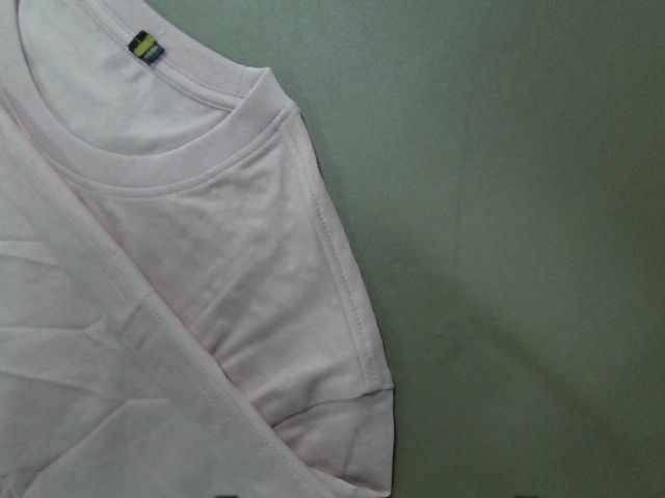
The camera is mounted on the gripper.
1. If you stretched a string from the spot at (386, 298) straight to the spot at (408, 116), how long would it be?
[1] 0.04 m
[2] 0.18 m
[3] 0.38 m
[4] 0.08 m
[4] 0.08 m
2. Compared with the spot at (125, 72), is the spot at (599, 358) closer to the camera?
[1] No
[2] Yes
[2] Yes
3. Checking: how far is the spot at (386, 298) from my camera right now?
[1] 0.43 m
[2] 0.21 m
[2] 0.21 m
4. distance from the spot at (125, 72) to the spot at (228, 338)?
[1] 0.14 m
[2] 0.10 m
[1] 0.14 m
